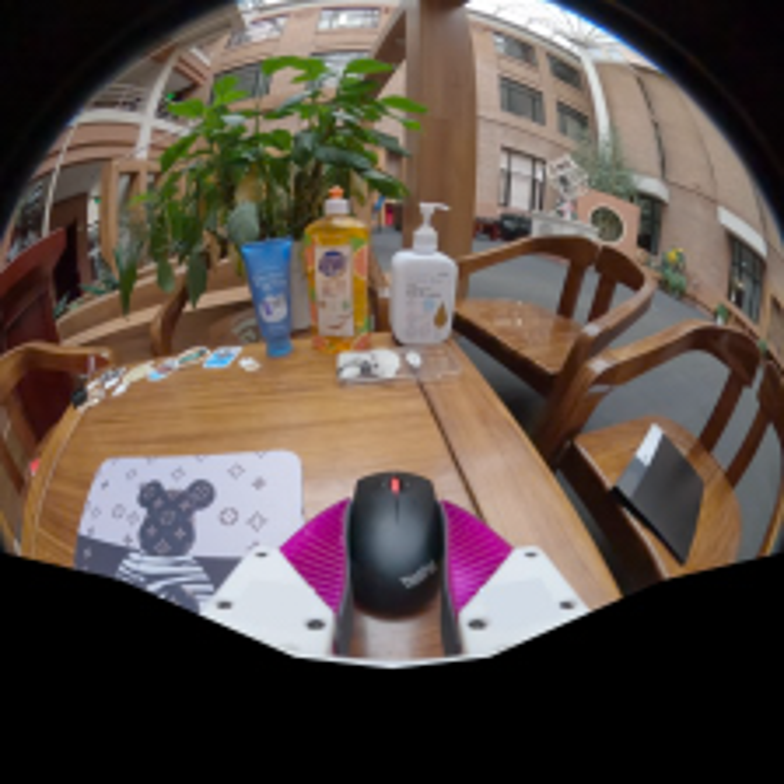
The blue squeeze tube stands 15.3 centimetres high.
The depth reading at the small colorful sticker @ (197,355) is 41.7 centimetres.
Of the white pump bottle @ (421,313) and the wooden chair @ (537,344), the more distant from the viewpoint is the wooden chair.
